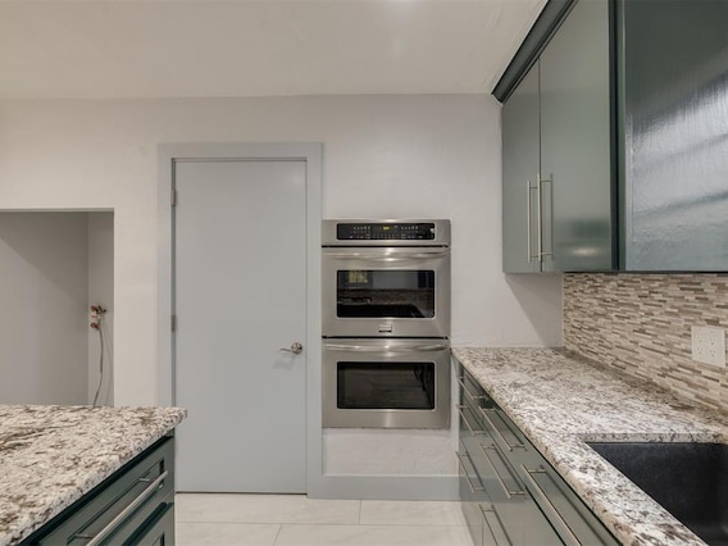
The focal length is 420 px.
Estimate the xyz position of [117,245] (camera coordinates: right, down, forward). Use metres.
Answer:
(-1.50, -0.17, 2.58)

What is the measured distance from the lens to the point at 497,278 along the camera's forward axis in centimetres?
250

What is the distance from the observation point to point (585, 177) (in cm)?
139

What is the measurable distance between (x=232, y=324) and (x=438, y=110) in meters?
1.80

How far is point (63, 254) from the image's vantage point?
10.7ft

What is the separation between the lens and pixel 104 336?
3.45m

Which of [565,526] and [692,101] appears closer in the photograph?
[565,526]

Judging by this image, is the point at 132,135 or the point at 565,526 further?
the point at 132,135

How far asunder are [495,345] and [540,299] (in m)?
0.39

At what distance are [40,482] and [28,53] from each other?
214 centimetres

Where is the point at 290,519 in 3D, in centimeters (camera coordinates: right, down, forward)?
(-40, 134, 229)

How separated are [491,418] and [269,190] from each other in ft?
5.81

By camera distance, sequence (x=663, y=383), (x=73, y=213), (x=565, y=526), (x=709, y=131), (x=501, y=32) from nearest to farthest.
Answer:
(x=565, y=526), (x=709, y=131), (x=663, y=383), (x=501, y=32), (x=73, y=213)

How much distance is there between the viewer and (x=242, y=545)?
208cm

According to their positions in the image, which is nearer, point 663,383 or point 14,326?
point 663,383

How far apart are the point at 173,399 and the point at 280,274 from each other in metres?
0.99

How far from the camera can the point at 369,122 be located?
2519mm

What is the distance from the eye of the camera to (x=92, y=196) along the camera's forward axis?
2.60 meters

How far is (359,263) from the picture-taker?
8.04 ft

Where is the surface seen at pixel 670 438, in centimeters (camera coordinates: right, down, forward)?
(82, 44, 111)

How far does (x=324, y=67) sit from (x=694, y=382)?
209cm

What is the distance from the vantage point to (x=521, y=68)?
6.63ft

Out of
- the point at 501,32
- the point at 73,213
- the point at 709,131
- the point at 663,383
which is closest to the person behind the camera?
the point at 709,131
